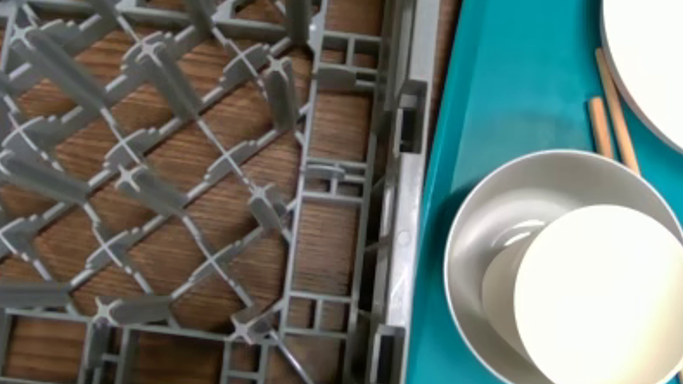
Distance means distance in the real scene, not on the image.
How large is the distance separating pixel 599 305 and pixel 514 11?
18.1 cm

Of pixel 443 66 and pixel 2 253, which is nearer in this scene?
pixel 2 253

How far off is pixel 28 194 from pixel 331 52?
18.2 centimetres

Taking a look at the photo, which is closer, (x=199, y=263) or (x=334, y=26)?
(x=199, y=263)

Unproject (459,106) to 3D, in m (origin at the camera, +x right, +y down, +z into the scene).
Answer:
(0.066, -0.048, 0.320)

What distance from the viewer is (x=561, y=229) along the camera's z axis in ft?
0.80

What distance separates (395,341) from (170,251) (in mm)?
147

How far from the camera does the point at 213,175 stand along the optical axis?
297 mm

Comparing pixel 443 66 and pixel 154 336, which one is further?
pixel 443 66

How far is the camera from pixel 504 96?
1.069 ft

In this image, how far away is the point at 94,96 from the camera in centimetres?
29.0

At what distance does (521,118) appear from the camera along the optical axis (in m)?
0.32

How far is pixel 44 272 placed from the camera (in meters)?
0.29

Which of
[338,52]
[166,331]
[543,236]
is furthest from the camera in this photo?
[338,52]

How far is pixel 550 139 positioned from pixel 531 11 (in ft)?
0.25

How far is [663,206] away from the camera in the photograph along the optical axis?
27.6 centimetres

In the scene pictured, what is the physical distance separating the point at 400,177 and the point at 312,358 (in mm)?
125

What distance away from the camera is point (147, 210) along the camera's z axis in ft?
0.99

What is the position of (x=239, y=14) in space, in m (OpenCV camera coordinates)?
(-0.057, -0.100, 0.321)

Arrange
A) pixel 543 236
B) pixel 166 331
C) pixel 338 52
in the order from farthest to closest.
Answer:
pixel 338 52, pixel 166 331, pixel 543 236

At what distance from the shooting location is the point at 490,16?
333mm

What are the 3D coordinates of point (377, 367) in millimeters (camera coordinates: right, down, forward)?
(14, 68, 215)

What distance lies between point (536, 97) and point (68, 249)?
0.897 ft
